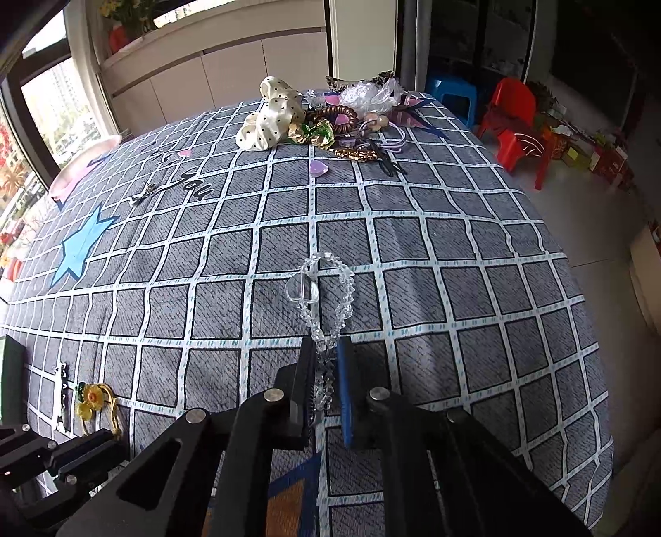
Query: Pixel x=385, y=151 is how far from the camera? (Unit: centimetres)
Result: 22.6
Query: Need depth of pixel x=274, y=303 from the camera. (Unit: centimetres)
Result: 14.4
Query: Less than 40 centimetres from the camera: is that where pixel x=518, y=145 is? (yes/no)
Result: No
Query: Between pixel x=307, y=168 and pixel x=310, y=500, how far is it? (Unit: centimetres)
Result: 23.8
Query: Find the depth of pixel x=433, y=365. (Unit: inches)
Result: 4.7
